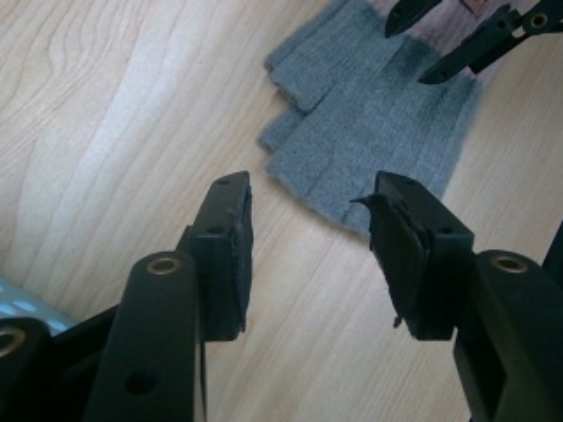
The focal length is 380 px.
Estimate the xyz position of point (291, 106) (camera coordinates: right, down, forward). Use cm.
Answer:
(0.5, -5.6, 20.6)

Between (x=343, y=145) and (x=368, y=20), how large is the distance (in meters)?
0.075

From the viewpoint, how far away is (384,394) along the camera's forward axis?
0.629 ft

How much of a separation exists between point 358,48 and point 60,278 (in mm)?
192

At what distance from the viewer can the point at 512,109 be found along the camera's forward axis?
0.750 feet

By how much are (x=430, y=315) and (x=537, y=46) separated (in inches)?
9.49

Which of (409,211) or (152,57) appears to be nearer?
(409,211)

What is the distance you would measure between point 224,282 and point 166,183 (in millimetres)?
121

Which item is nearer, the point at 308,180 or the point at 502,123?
the point at 308,180

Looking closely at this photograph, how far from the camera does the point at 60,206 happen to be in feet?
0.592

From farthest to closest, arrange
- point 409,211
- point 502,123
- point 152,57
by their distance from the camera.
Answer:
point 502,123 → point 152,57 → point 409,211

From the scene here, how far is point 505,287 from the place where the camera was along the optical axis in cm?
6.7

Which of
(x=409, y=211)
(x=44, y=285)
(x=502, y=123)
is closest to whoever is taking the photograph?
(x=409, y=211)

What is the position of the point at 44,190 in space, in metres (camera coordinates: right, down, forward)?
(-0.111, -0.010, 0.181)

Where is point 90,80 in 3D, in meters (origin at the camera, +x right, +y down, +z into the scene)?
(-0.095, -0.066, 0.191)

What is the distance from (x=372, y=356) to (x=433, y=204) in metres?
0.129

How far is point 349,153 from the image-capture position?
0.663 feet

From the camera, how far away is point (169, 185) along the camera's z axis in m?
0.190

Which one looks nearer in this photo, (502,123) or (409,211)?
(409,211)

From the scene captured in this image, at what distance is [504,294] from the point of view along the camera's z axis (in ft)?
0.213

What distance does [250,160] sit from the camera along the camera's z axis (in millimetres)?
198

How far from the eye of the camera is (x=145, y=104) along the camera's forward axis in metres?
0.194

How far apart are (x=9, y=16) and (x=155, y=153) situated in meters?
0.099
